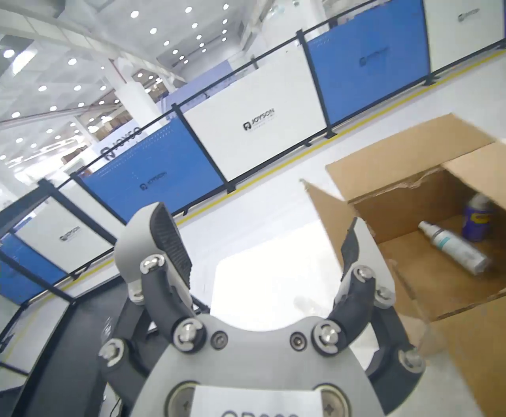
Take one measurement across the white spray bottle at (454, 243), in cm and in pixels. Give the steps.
True size ≈ 4.0 cm
Edge pixels: (447, 254), (459, 236)
Size in pixels = √((459 - 447)² + (254 - 236)²) = 22 px
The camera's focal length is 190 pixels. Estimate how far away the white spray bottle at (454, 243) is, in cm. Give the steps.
Depth = focal length · true size / size in pixels = 190 · 4.0 / 22 = 34.5 cm
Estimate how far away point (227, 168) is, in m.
2.427
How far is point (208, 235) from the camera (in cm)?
199.8
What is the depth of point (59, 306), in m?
2.167
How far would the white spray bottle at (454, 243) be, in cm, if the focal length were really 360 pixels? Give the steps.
Depth = focal length · true size / size in pixels = 360 · 4.0 / 22 = 65.5 cm
